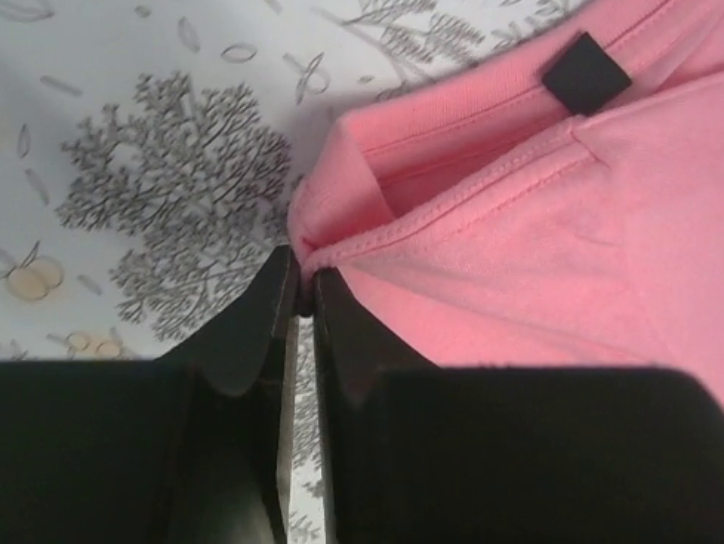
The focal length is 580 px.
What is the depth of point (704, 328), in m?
0.188
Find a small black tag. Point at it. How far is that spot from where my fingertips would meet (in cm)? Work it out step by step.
Where the fingertips would meet: pixel (301, 264), depth ~ 14.9 cm
Small black tag: pixel (582, 77), depth ~ 14.6 cm
Forward = object depth - fingertip depth = 14.6 - 14.9 = -0.3 cm
Right of the fingertips ~ 7.1 cm
Down from the fingertips ~ -4.7 cm
Distance = sqrt(forward**2 + right**2 + down**2) = sqrt((-0.3)**2 + 7.1**2 + (-4.7)**2) = 8.5 cm
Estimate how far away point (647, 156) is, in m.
0.158
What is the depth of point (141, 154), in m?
0.143
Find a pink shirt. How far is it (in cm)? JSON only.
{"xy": [507, 229], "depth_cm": 15.7}
